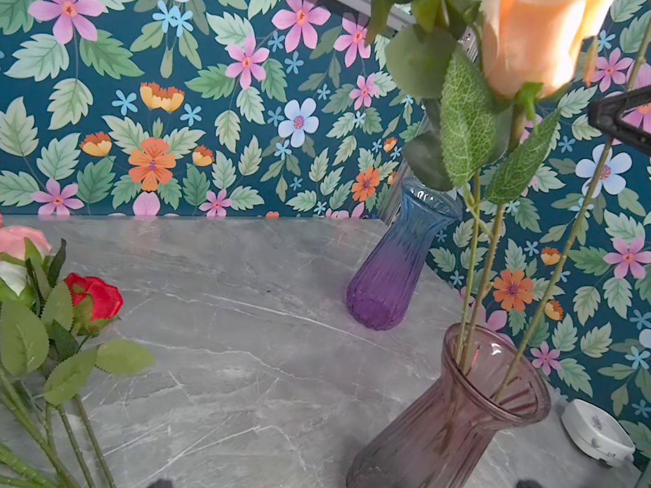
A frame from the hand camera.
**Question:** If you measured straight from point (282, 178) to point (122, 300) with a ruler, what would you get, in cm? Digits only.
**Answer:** 40.3

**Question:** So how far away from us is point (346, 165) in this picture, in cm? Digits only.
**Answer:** 92.5

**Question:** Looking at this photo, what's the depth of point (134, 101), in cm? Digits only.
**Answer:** 60.6

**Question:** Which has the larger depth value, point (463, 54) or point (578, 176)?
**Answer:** point (578, 176)

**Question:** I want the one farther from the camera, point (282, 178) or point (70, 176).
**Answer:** point (282, 178)

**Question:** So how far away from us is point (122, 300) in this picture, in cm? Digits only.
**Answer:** 52.7

